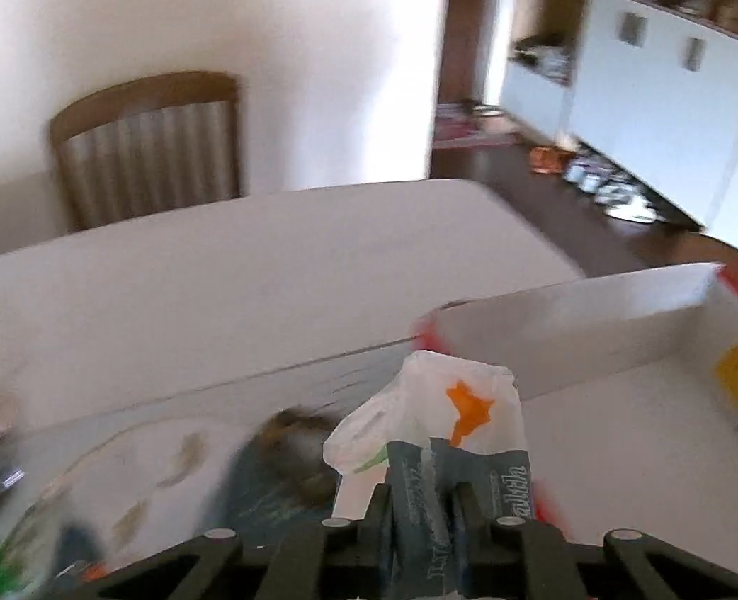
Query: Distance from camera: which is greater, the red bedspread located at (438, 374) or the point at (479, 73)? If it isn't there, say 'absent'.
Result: absent
